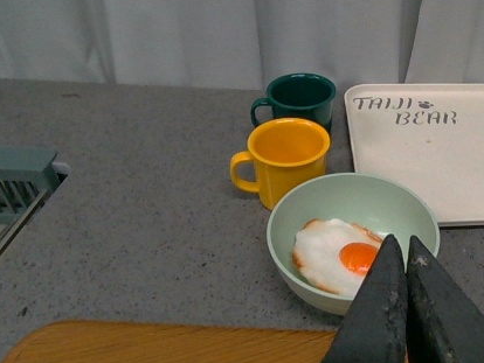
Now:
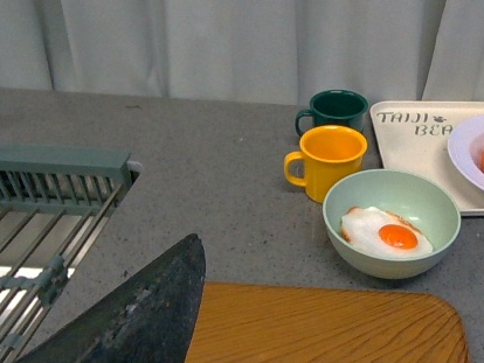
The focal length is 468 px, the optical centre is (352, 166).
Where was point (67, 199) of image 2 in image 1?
out of view
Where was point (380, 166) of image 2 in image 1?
[350, 164]
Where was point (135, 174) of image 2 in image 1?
[62, 177]
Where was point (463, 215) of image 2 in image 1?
[443, 226]
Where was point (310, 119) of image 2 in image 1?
[268, 109]
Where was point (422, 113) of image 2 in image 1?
[405, 98]
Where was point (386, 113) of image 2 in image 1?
[363, 98]
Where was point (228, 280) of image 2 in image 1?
[151, 318]
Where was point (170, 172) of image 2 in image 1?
[101, 175]
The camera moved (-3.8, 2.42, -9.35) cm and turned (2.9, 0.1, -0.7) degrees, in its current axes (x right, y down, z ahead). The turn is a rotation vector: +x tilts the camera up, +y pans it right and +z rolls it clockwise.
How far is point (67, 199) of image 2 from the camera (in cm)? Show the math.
In image 1: out of view, so can't triangulate
Depth: about 61.4 cm
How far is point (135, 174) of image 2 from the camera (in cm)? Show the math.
In image 1: (62, 177)
Lens distortion: small
Corrected for the turn = (62, 177) rotated by (-2.9, -0.1, 0.7) degrees = (60, 197)
Shift in x = 60 - 135 = -75 px
Pixels from centre = 60 - 352 = -292 px
Depth = (focal length * move right - pixels from centre * move ahead) / shift = (468 * (-3.8) - (-292) * (-9.35)) / (-75) = (-1778.4 - 2730.2) / (-75) = -4508.6 / (-75) = 60.1 cm
